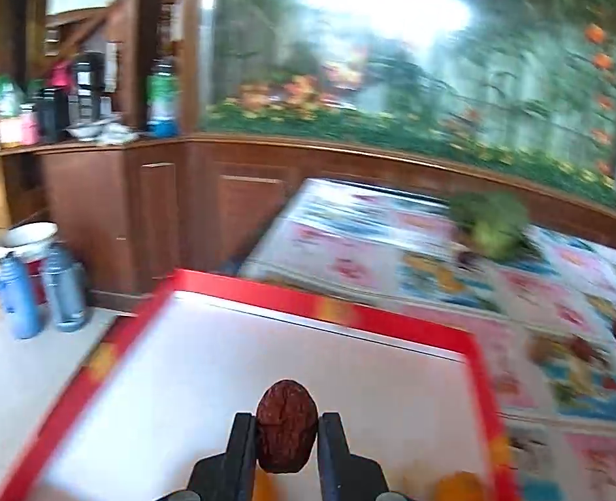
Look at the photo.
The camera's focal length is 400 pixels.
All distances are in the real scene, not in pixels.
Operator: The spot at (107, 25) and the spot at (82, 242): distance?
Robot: 0.99 m.
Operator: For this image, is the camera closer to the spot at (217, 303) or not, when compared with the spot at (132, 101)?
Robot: Yes.
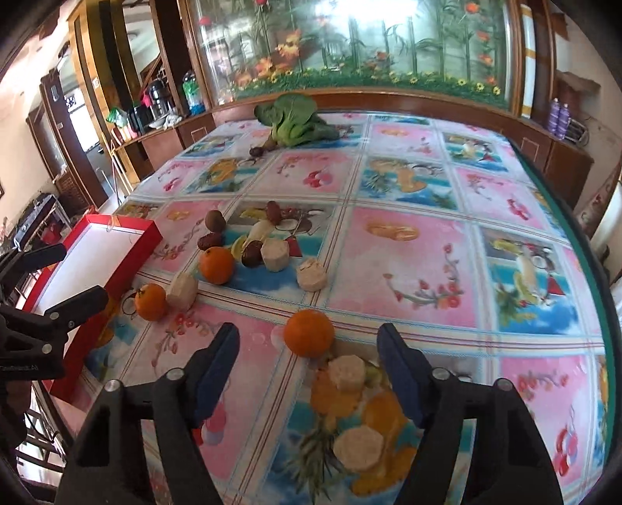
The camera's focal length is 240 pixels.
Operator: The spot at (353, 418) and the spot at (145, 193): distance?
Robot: 0.48 m.
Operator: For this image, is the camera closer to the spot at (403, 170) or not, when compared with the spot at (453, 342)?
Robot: No.
